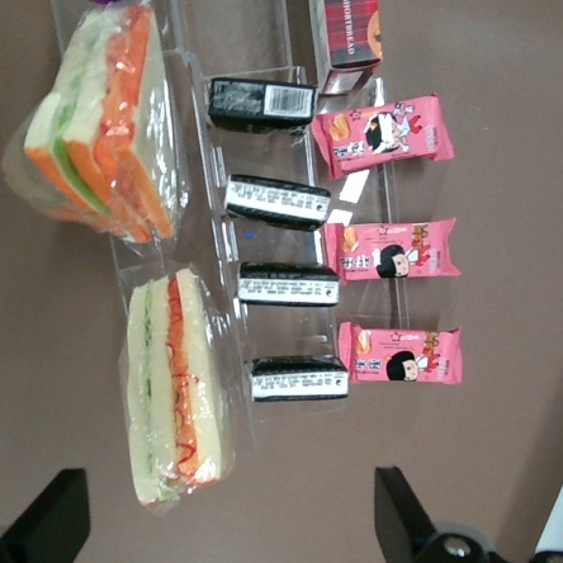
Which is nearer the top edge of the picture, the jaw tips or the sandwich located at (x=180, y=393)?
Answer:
The sandwich located at (x=180, y=393) is closer to the top edge than the jaw tips.
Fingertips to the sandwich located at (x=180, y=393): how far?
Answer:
Close to 13.2 centimeters.
